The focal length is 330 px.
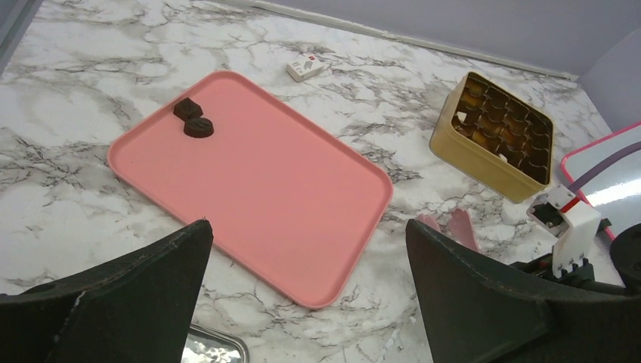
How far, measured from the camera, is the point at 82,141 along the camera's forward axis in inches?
14.56

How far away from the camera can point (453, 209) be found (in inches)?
19.11

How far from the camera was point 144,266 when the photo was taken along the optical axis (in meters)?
0.092

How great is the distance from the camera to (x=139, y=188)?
35.4cm

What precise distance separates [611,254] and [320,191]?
0.291 meters

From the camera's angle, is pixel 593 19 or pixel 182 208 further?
pixel 593 19

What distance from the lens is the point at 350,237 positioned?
0.408 metres

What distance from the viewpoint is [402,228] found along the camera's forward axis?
44.1 cm

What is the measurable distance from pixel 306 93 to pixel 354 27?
0.231m

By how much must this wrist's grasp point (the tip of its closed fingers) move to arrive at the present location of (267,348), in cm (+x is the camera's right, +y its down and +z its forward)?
(-4.9, 14.2, 17.3)

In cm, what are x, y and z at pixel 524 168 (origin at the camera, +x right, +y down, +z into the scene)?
(32.6, -2.8, 52.6)

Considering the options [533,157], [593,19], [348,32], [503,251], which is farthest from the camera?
[593,19]

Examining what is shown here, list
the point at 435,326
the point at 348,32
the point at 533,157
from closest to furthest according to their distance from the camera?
the point at 435,326, the point at 533,157, the point at 348,32

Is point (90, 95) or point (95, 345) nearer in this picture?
point (95, 345)

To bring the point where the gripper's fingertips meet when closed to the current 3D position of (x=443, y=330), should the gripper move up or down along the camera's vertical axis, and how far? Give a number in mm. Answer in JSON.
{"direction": "down", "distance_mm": 28}

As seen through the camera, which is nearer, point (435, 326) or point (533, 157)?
point (435, 326)

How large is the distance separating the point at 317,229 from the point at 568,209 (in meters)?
0.256

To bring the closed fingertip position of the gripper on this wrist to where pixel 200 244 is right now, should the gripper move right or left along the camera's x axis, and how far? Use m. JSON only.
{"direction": "left", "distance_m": 0.043}

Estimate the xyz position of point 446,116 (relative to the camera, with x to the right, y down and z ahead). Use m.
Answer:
(0.195, -0.109, 0.520)

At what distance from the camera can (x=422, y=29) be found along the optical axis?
69.5 cm

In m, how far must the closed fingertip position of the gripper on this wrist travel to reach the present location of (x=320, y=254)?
0.245

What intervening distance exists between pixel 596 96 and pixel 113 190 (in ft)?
3.485

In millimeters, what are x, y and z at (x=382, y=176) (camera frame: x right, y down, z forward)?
(84, -13, 465)

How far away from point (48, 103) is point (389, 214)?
0.440m

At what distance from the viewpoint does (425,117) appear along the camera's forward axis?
57.2 cm

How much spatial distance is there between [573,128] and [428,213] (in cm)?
48.6

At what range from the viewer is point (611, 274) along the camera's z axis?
1.681ft
